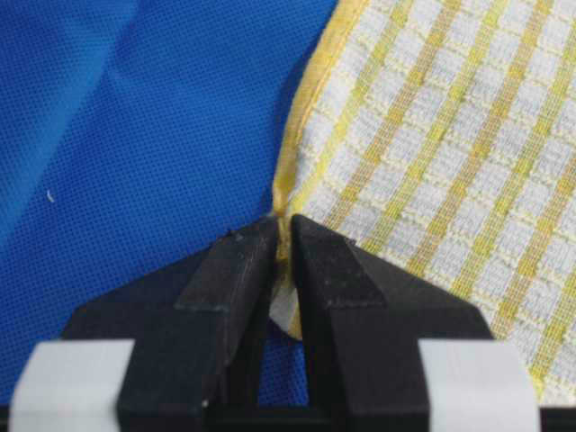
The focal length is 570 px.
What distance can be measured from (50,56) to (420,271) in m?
0.13

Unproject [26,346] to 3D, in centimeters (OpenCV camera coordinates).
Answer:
(-6.6, 3.5, 15.0)

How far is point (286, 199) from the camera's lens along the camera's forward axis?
0.17 m

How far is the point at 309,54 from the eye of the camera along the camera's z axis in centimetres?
18.0

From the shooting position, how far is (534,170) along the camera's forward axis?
0.17m

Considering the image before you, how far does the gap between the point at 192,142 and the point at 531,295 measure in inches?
4.24

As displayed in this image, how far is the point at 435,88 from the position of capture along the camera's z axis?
7.06 inches

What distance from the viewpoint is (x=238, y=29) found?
172 mm

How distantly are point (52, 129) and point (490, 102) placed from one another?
0.13 meters

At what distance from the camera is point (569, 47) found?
6.77 inches

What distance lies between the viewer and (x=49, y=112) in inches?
6.47

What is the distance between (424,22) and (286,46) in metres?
0.05

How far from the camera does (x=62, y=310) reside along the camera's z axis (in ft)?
0.50

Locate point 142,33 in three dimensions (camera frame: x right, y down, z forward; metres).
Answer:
(-0.041, -0.054, 0.172)

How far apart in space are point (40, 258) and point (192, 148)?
0.05 m

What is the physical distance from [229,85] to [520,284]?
103 millimetres

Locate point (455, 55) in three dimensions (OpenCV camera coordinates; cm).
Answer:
(5.7, -5.0, 18.2)

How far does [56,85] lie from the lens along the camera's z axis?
0.17 m
